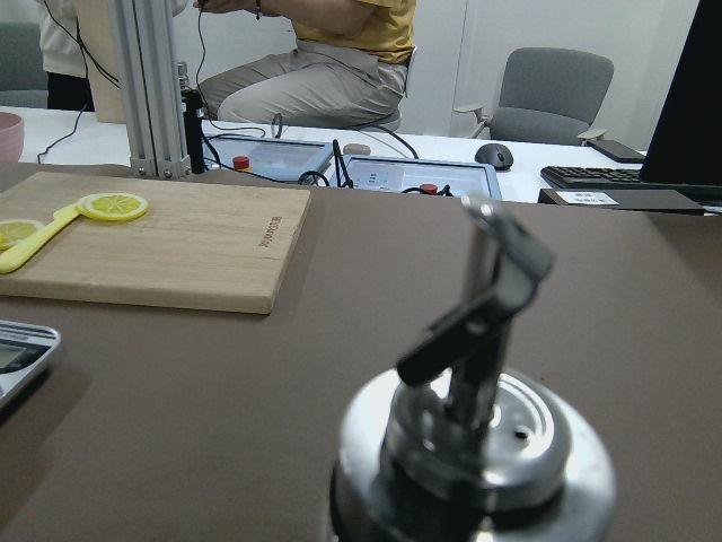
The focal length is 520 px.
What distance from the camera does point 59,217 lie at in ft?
1.644

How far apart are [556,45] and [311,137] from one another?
5.299 feet

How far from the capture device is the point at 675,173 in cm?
66.7

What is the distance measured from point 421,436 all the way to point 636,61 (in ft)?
8.931

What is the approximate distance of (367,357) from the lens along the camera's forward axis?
378 millimetres

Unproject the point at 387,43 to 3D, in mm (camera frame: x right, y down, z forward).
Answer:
(71, -638, 1473)

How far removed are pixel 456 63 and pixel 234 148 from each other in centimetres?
164.4

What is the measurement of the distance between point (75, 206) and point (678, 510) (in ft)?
1.821

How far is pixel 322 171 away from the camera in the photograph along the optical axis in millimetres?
1030

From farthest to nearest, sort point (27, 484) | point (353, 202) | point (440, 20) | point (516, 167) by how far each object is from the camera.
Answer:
1. point (440, 20)
2. point (516, 167)
3. point (353, 202)
4. point (27, 484)

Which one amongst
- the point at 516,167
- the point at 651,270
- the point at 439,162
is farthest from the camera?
the point at 516,167

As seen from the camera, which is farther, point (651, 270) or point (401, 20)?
point (401, 20)

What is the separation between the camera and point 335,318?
1.368 feet

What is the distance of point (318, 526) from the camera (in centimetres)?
26.0

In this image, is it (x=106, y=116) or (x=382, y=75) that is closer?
(x=106, y=116)

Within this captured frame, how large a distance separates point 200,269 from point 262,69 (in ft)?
4.463

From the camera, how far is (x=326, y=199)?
63.8 cm

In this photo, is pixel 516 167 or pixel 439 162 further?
pixel 516 167

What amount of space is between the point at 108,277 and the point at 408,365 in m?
0.385

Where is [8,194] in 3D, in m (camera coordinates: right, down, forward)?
(-0.380, -0.080, 0.558)

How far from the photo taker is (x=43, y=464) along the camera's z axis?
283 millimetres

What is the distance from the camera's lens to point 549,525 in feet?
0.327

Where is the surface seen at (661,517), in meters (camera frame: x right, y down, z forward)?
(0.158, 0.131, 0.273)
